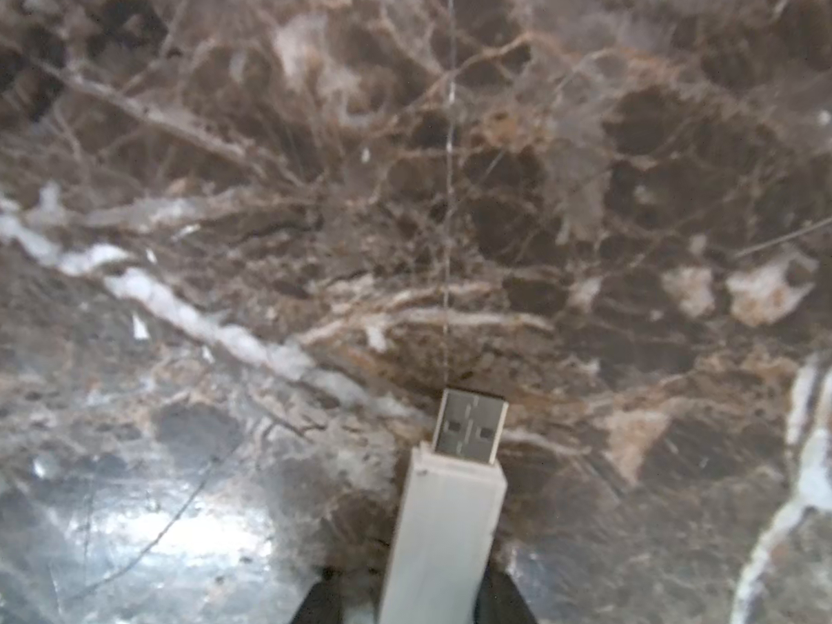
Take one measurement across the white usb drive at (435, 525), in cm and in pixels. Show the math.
Physical span ≈ 1.8 cm
Opposite edges: (398, 518), (492, 538)
Apparent span = sqrt((492 - 398)^2 + (538 - 518)^2) = 96 px
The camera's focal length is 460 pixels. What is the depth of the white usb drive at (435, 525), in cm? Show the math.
Depth = focal length * physical span / apparent span = 460 * 1.8 / 96 = 8.6 cm
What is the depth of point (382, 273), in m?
0.085
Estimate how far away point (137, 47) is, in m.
0.076
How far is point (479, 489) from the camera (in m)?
0.085
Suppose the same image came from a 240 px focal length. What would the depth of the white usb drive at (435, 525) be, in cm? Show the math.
Depth = focal length * physical span / apparent span = 240 * 1.8 / 96 = 4.5 cm
